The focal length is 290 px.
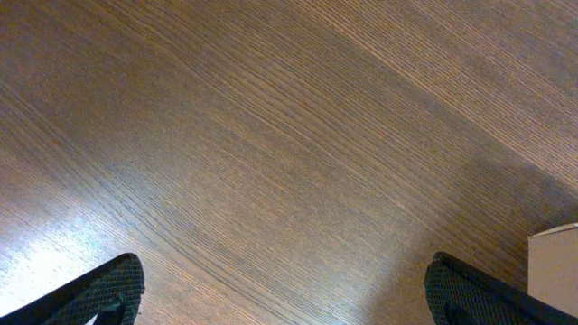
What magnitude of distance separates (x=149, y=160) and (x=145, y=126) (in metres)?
0.034

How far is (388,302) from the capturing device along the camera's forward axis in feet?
0.966

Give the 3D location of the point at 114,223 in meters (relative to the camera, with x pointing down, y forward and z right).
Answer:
(0.063, 0.306, -0.185)

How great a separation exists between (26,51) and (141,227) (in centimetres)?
21.2

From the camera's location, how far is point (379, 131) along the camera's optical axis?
0.278 meters

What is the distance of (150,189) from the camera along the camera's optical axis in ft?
0.982

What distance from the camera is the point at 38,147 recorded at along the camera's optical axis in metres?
0.303

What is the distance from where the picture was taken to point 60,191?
1.005ft

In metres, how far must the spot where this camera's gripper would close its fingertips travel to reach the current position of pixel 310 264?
0.213

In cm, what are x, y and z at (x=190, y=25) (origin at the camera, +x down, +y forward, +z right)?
(-13.3, 28.1, -9.7)

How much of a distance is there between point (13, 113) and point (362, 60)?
1.175 ft

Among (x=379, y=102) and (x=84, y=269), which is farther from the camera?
(x=84, y=269)

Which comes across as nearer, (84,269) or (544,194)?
(544,194)

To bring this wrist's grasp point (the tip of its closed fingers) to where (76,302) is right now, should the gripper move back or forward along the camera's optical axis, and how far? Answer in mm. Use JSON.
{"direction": "back", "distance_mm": 30}

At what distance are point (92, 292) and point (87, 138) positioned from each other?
285mm

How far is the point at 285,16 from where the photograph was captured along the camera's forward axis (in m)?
0.274

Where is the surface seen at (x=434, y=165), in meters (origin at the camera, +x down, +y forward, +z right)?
(0.002, 0.278, 0.137)

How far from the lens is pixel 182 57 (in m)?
0.284

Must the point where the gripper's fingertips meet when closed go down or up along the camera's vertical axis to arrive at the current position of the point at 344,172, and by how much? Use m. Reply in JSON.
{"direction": "up", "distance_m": 0.025}

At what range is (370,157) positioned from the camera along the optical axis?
0.281m

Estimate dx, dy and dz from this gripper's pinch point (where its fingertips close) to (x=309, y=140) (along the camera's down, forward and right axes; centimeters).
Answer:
(-5.6, 18.8, 1.9)

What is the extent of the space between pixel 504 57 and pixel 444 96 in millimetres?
62

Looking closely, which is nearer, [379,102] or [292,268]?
[379,102]

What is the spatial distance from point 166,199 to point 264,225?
103 millimetres

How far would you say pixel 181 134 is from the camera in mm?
292
